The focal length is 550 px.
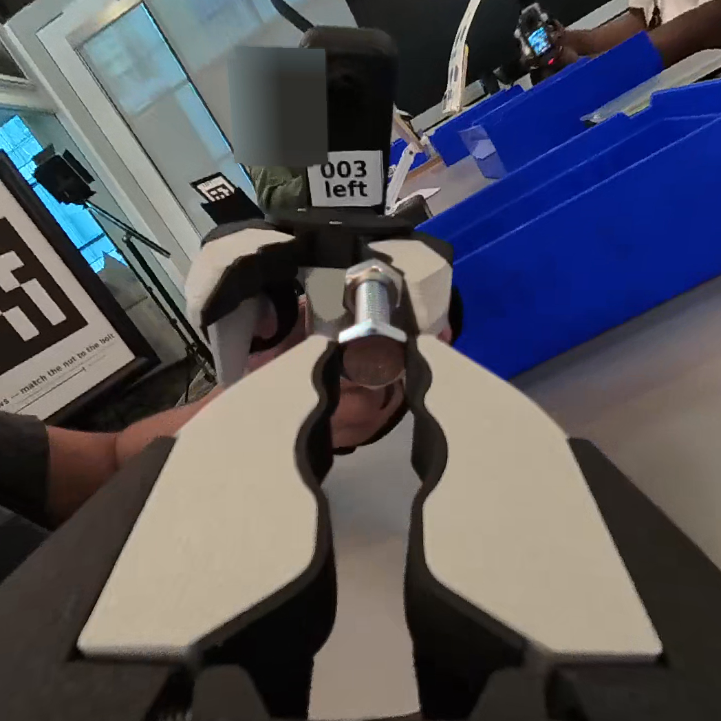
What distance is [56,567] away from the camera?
0.235 feet

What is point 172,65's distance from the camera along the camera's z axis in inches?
193.16

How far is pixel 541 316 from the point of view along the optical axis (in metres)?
0.391

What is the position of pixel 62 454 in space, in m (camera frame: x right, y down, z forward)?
(-0.232, 0.074, 0.435)

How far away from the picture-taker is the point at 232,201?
2.568 metres

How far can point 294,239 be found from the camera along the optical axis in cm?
23.5

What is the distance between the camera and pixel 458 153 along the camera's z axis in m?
1.660

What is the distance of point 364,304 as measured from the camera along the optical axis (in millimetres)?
149

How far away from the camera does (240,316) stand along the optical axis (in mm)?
220

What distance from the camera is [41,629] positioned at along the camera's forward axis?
0.210 ft

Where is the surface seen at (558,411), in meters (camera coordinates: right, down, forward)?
(0.125, 0.033, 0.346)

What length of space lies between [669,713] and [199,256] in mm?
187

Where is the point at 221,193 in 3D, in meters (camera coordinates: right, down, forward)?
(-0.730, -0.871, 2.972)
